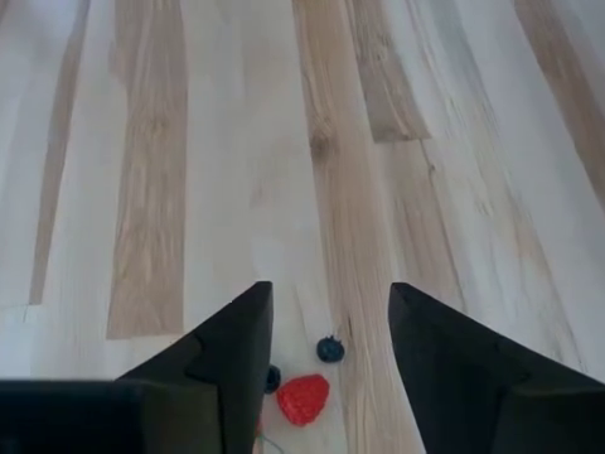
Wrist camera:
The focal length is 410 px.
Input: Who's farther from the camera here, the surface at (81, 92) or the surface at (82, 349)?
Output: surface at (81, 92)
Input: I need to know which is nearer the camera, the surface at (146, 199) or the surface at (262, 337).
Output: surface at (262, 337)
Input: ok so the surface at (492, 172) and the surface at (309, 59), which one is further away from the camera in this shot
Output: surface at (309, 59)
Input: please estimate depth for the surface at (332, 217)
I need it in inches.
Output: 10.3
